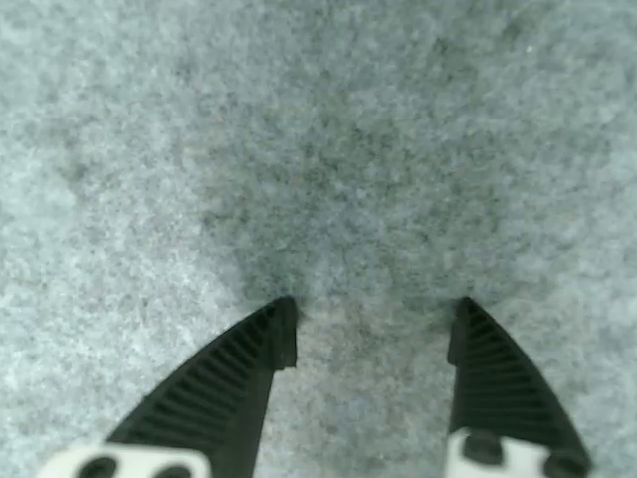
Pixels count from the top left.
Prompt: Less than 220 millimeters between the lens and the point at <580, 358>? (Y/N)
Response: Y

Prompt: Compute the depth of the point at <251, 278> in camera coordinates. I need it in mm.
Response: approx. 109 millimeters

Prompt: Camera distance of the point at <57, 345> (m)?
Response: approx. 0.116 meters

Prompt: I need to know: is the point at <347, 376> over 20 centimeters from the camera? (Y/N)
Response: N

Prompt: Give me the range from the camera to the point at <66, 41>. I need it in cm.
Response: approx. 8.8 centimeters

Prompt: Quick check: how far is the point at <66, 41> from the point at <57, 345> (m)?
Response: approx. 0.074 meters

